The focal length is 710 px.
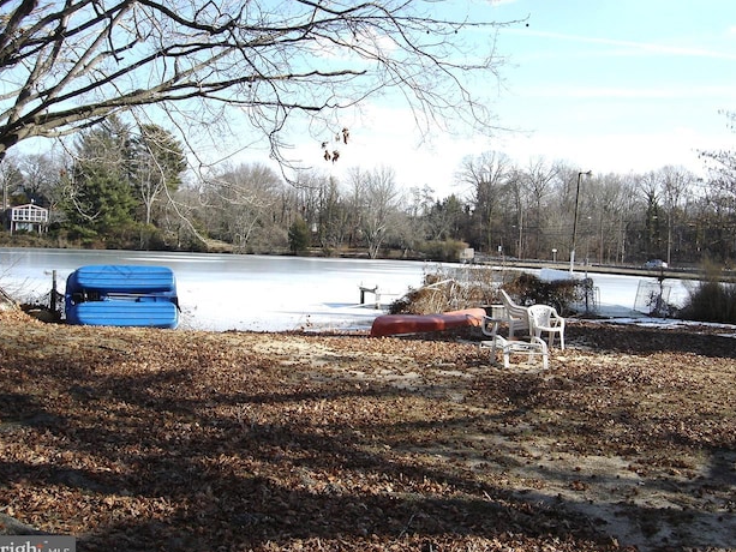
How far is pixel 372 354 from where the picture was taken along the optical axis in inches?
389

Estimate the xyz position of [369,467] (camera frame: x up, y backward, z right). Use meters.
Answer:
(-1.37, -5.06, 0.01)

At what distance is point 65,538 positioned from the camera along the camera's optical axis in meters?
3.56

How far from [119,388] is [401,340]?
659 cm

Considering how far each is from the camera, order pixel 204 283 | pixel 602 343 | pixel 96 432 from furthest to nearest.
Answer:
pixel 204 283, pixel 602 343, pixel 96 432

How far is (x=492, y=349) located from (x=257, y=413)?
4.08 m

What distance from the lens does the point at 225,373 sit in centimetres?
754

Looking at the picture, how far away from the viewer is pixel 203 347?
927 cm

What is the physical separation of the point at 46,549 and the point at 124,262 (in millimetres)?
33494

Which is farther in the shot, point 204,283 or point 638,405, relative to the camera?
point 204,283

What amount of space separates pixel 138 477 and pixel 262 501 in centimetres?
88

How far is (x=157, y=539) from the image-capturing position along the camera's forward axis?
149 inches

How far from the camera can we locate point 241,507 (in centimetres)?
426

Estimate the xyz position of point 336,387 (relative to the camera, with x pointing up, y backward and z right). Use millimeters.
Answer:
(-1169, -7425, -329)

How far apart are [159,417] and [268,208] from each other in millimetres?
4226

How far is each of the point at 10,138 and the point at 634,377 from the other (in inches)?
298

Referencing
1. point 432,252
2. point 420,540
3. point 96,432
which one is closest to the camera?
point 420,540

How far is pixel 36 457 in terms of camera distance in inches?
187

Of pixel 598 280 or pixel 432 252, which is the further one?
pixel 432 252

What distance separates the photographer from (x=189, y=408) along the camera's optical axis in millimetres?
6195

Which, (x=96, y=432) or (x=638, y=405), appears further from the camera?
(x=638, y=405)

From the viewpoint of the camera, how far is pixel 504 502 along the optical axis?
457cm

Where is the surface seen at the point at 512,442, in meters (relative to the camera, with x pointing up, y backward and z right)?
(-1.39, -5.90, 1.20)
